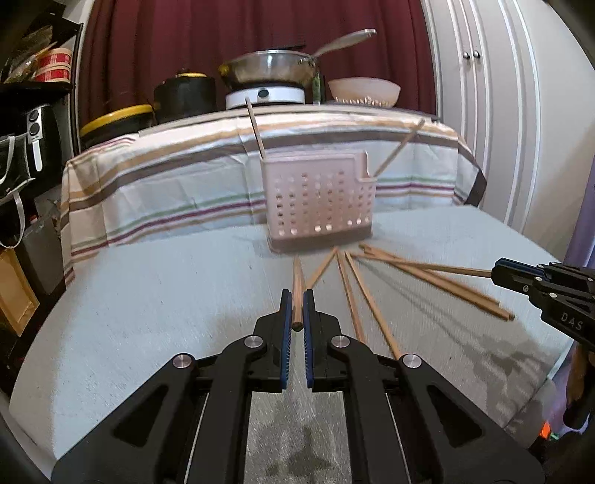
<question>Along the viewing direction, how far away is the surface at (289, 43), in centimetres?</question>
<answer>75.5</answer>
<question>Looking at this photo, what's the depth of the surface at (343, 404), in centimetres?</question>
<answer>14.8</answer>
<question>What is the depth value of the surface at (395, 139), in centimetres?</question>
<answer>51.4</answer>
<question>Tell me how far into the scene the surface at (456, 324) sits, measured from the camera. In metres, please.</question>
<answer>0.202</answer>
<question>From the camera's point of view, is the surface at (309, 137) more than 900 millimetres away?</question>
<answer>No</answer>
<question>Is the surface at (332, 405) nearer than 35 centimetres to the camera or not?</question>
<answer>Yes</answer>
